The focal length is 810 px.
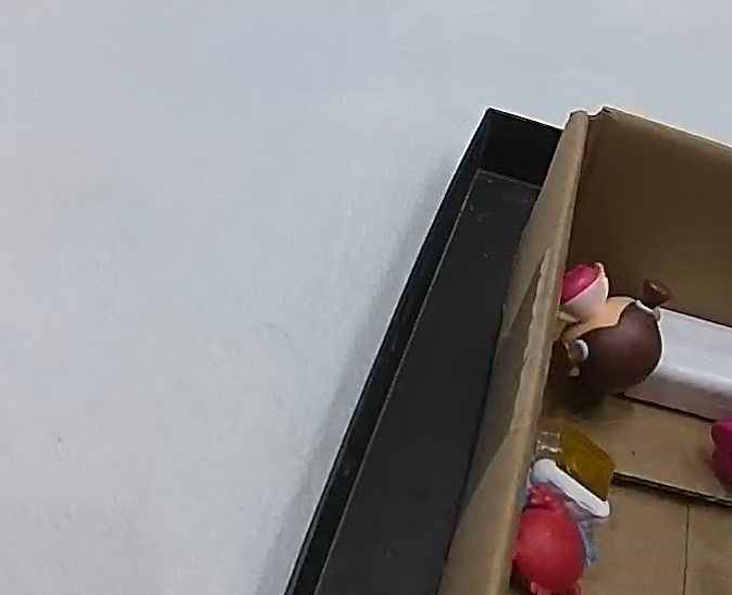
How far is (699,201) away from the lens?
251 mm

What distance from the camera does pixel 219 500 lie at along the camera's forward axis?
248 mm

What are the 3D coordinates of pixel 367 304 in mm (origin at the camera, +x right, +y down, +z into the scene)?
(0, 2, 301)

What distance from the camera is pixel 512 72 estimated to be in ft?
1.322

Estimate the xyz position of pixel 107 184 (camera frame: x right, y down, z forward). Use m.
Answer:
(-0.109, -0.050, 0.331)

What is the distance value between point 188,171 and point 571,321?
0.175 metres

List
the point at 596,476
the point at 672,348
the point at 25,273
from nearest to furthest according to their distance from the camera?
the point at 596,476
the point at 672,348
the point at 25,273

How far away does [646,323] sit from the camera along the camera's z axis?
0.250 m

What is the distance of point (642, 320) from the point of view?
0.249m

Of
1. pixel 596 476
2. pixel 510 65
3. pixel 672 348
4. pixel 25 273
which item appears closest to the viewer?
pixel 596 476

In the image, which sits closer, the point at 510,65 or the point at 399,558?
the point at 399,558

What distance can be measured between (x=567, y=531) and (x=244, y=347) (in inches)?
5.09

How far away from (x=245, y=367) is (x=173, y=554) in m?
0.071

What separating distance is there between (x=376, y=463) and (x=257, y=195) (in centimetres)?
12.9

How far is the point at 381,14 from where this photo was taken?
1.394 ft

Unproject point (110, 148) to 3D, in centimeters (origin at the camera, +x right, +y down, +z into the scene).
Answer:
(-11.3, -6.8, 34.5)

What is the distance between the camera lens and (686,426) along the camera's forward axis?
0.267 metres

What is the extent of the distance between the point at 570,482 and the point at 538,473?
0.010m

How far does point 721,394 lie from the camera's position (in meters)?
0.258

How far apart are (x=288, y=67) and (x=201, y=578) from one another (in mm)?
250

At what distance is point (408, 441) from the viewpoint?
265 mm

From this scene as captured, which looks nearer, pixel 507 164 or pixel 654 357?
pixel 654 357

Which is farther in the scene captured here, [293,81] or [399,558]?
[293,81]
